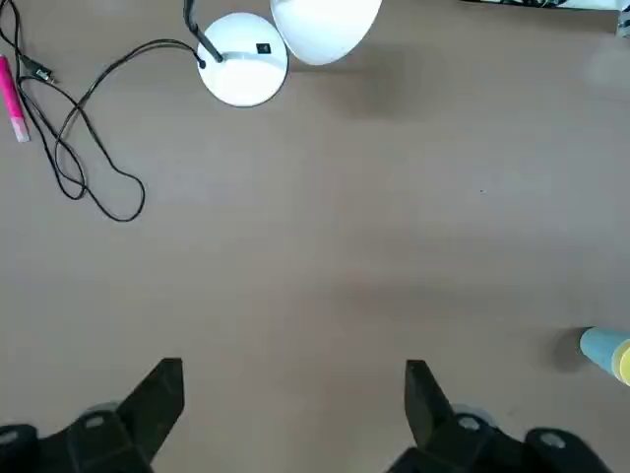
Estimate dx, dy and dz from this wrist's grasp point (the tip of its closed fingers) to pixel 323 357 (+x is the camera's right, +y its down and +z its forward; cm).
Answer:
(2.0, 14.6, 49.6)

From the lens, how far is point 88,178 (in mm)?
606

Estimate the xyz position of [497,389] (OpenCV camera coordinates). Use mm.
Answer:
(320, 261, 670)

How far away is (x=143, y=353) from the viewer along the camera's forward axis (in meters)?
0.641

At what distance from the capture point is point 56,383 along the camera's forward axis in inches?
25.25

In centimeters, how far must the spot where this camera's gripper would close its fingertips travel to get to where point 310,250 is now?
47.7

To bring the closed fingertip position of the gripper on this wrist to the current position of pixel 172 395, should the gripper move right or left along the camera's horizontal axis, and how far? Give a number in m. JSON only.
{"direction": "left", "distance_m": 0.042}

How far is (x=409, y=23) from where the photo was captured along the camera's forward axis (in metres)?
0.598

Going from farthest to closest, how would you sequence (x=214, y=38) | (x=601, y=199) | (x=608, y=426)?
1. (x=608, y=426)
2. (x=601, y=199)
3. (x=214, y=38)

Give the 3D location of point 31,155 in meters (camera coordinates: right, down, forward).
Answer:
(-0.452, -0.137, 0.599)

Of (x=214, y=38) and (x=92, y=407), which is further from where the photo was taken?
(x=92, y=407)

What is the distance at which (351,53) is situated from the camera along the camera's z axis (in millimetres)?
601

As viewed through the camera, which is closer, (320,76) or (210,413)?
(320,76)

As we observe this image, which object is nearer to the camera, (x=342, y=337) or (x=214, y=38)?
(x=214, y=38)

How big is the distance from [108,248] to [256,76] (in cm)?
36.4

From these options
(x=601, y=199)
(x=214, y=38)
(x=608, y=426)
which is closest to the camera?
(x=214, y=38)

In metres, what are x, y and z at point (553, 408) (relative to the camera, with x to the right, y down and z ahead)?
(0.424, 0.298, 0.678)

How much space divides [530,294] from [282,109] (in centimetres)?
52.0

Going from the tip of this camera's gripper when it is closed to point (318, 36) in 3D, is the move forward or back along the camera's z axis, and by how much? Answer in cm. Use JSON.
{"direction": "forward", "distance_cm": 18.2}

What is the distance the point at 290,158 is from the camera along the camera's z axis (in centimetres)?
61.4

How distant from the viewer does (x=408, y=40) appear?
0.601m

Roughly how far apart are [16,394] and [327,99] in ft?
2.348

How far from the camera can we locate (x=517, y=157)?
627 millimetres

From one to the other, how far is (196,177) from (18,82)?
304 mm

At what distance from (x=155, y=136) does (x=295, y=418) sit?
1.726 feet

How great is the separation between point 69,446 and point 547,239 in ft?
2.353

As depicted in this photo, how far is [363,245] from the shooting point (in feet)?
2.081
